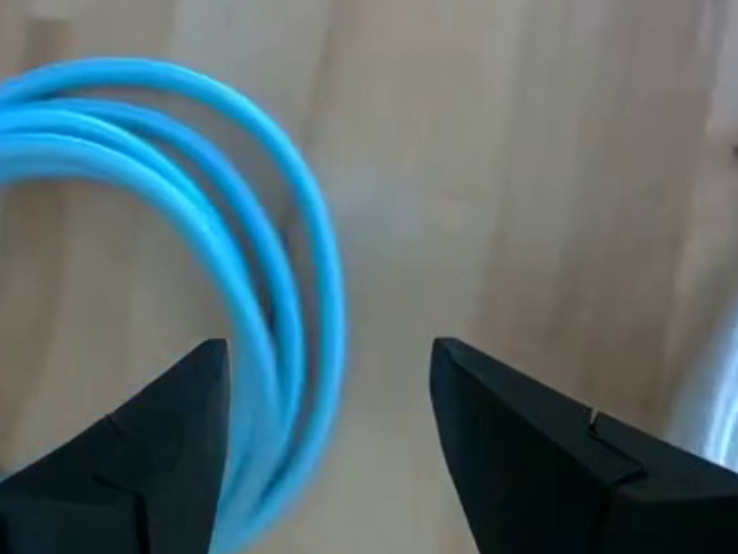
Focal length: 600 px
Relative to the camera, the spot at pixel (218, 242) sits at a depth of 13.7 cm.
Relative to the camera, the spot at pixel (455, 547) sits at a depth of 14.7 cm.
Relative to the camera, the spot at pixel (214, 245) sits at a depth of 13.5 cm.
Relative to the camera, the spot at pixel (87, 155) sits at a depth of 13.6 cm.
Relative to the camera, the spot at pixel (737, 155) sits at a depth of 14.2 cm.
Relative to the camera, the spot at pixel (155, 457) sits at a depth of 6.3 cm.
